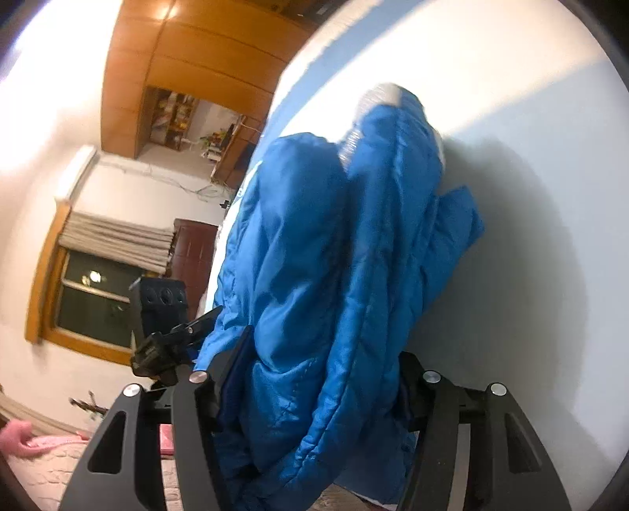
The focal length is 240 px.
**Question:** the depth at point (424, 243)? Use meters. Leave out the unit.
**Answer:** 0.094

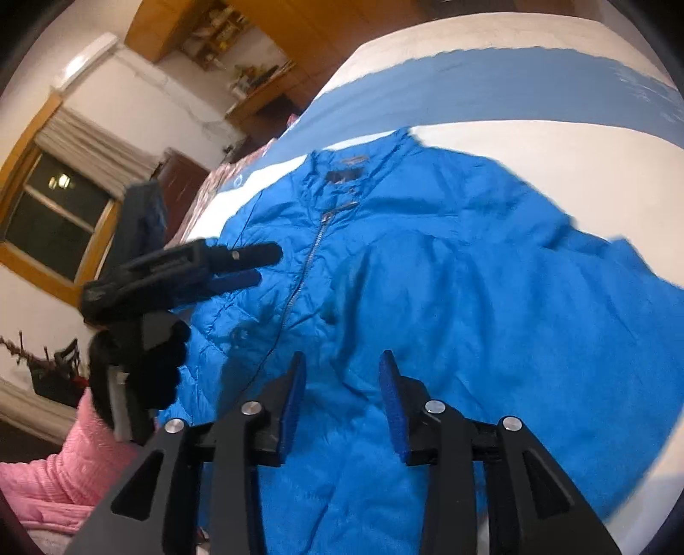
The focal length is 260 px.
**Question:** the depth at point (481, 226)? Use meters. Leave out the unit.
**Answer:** 0.172

